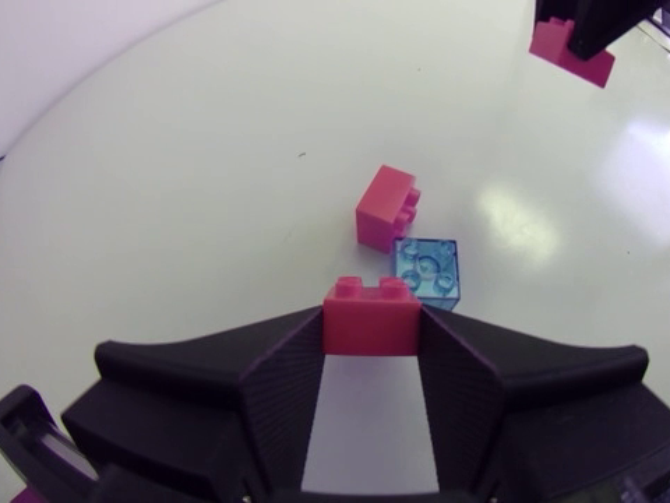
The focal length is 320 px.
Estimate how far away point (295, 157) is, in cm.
20.8
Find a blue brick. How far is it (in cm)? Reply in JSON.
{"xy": [426, 257], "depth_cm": 14.8}
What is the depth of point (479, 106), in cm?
23.9
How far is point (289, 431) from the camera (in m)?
0.062
